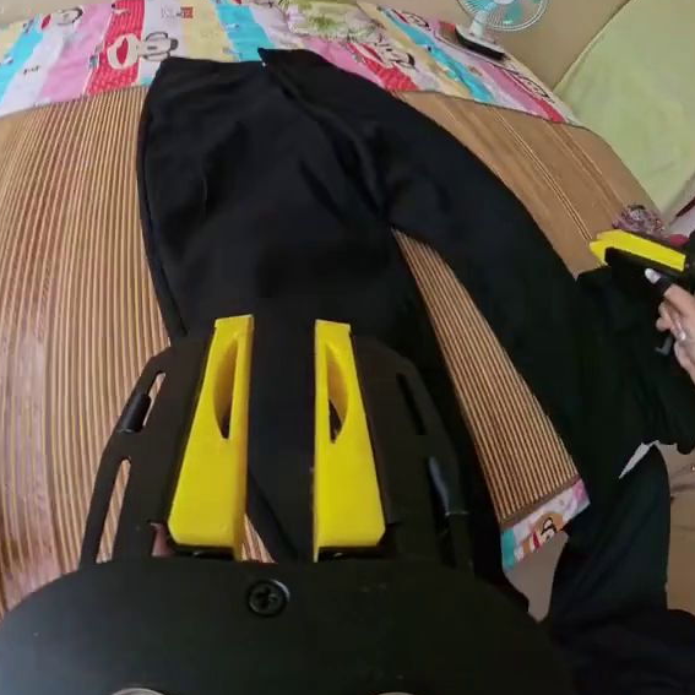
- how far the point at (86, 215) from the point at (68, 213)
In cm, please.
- 2.9 centimeters
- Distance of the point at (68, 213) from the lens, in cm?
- 33.0 centimeters
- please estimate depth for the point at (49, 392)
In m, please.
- 0.254 meters
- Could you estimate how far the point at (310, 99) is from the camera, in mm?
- 522 millimeters
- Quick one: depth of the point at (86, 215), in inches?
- 13.3 inches
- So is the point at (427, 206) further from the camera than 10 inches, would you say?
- yes
